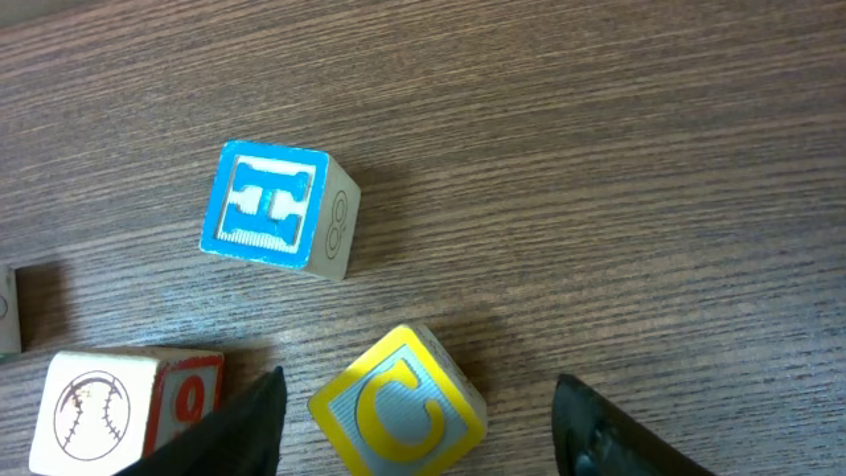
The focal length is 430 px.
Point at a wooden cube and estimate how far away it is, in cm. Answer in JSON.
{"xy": [127, 394], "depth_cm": 10.4}
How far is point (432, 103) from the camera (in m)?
0.142
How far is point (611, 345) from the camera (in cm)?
12.0
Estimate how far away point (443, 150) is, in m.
0.138
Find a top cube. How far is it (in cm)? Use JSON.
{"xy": [286, 196], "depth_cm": 10.9}
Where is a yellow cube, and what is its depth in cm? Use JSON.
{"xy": [398, 410], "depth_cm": 9.4}
